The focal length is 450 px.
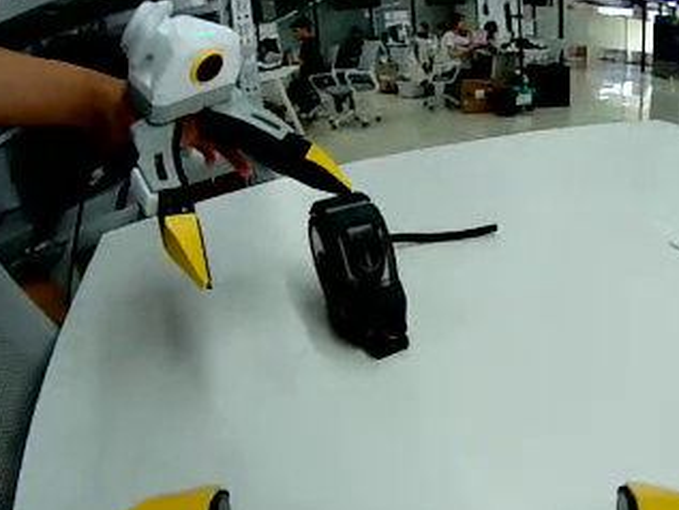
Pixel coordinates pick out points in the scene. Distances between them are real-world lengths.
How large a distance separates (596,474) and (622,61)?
605.0 cm

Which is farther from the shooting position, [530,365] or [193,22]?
[193,22]

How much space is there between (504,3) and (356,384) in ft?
20.27

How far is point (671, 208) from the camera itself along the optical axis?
418 mm

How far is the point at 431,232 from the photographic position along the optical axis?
0.44 meters

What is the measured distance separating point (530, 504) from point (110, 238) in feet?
1.95

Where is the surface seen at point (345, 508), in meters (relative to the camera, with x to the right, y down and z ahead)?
(-0.001, 0.119, 0.191)

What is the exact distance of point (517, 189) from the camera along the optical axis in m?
0.51

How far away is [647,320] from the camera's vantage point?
0.27 meters

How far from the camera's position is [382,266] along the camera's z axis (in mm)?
284

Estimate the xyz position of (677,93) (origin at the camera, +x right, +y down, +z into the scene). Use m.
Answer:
(3.830, -2.009, 3.973)

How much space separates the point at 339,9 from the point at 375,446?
19.939 feet

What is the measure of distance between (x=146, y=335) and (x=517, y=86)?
4.75 meters

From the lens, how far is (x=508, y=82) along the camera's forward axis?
4.37 m

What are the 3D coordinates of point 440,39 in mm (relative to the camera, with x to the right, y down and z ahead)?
(1110, -2620, 4949)

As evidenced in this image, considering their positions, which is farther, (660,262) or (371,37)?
(371,37)

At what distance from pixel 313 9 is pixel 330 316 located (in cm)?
583.9

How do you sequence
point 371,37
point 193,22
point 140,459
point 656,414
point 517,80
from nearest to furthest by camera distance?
1. point 656,414
2. point 140,459
3. point 193,22
4. point 517,80
5. point 371,37

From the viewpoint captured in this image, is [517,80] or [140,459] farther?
[517,80]

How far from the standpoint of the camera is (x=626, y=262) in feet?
1.10

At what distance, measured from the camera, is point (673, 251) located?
1.109 feet

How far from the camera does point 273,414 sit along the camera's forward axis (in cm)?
25.5

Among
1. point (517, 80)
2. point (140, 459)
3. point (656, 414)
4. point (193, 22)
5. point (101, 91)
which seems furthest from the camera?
point (517, 80)
